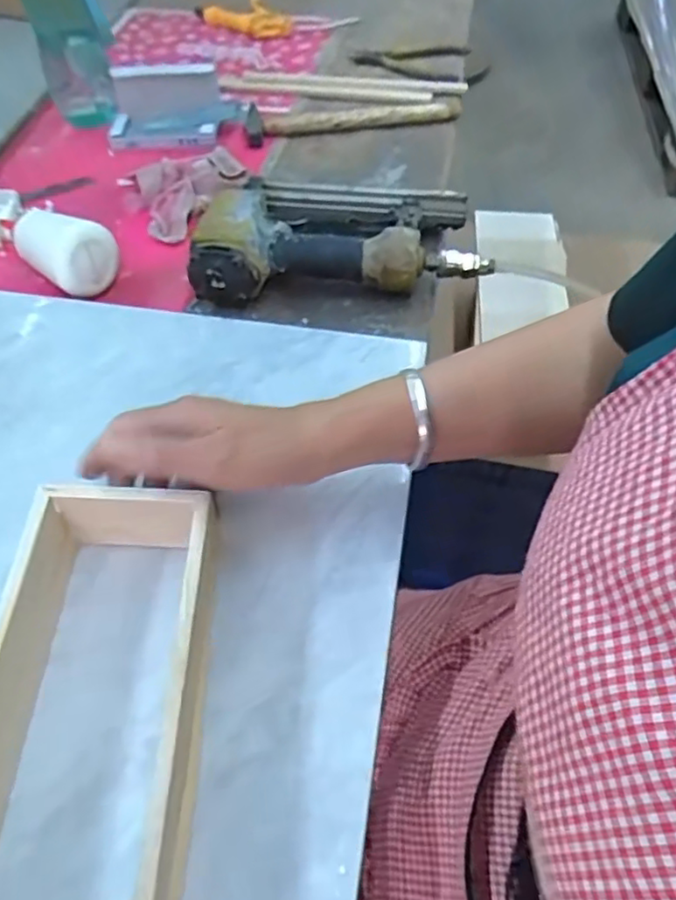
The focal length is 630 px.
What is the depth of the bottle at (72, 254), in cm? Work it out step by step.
Edge pixels: (15, 249), (119, 249)
Real size ≈ 9.6 cm
Size in pixels = 119 - 15 = 104 px
Distance from the camera = focal length * real size / size in pixels = 630 * 9.6 / 104 = 58.2 cm
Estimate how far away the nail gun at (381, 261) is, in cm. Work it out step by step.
Edge pixels: (192, 288), (495, 263)
Real size ≈ 27.6 cm
Size in pixels = sqrt((495 - 192)^2 + (288 - 263)^2) = 304 px
Distance from the camera = focal length * real size / size in pixels = 630 * 27.6 / 304 = 57.2 cm
